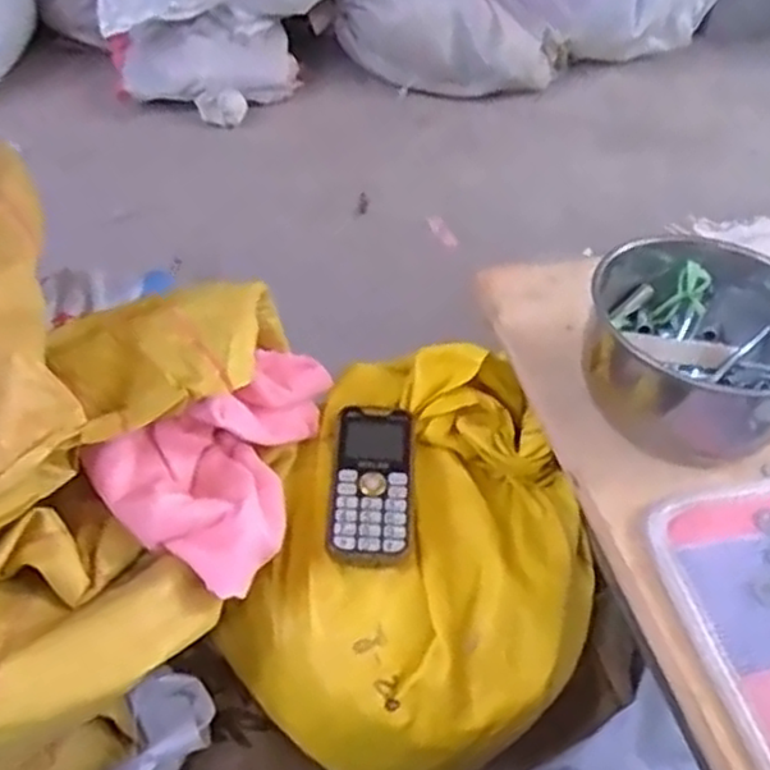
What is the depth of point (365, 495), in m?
0.588
